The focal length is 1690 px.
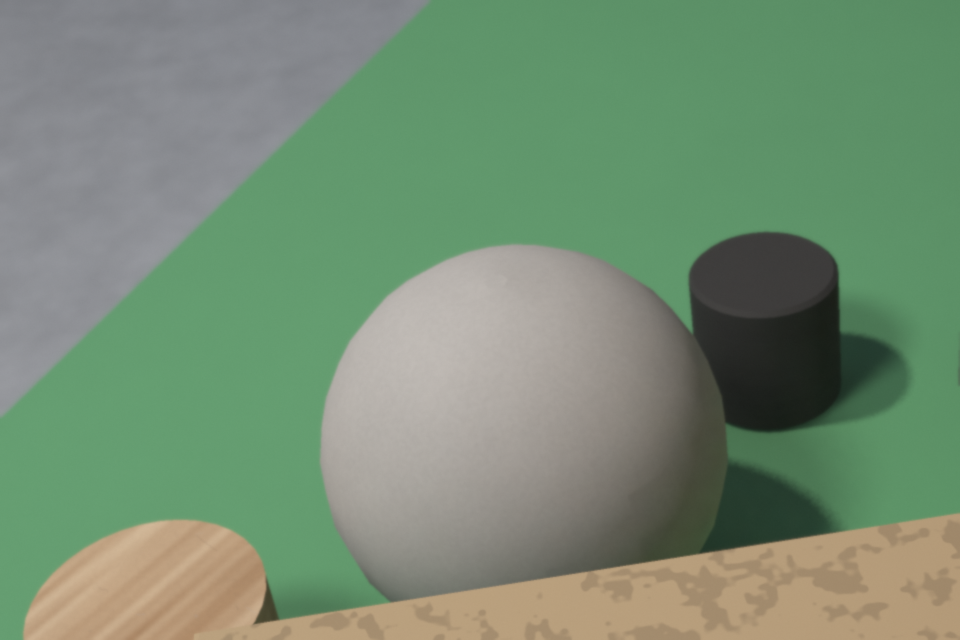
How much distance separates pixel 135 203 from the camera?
6.446 ft

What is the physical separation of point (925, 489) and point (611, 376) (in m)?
0.085

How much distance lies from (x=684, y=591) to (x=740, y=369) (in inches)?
5.64

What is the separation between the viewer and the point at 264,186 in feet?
1.406

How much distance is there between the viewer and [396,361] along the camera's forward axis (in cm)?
25.7

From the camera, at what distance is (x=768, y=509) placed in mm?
307

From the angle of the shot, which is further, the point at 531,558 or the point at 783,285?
the point at 783,285

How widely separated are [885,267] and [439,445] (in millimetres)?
150

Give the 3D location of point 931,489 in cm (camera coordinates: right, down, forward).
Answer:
(8.2, 3.1, 30.5)

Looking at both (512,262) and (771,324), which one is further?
(771,324)

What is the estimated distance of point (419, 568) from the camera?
0.255 metres

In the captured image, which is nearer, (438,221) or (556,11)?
(438,221)

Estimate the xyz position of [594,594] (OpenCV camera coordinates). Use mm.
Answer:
(12, 29, 179)

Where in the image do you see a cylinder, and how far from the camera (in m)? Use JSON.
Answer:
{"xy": [769, 327], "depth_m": 0.310}

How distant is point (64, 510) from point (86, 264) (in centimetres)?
157.8

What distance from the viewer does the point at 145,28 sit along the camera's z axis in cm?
235.9

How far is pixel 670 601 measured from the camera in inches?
6.97

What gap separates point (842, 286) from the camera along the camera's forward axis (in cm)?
35.9
